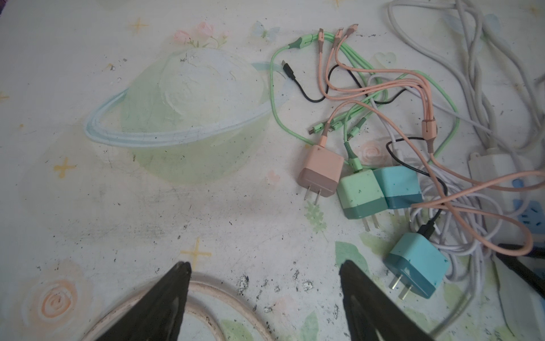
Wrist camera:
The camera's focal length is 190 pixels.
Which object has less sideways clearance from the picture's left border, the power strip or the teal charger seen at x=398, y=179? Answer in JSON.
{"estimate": "the teal charger"}
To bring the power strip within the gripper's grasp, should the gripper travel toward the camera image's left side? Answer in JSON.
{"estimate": "no"}
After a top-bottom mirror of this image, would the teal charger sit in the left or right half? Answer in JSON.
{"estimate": "right"}
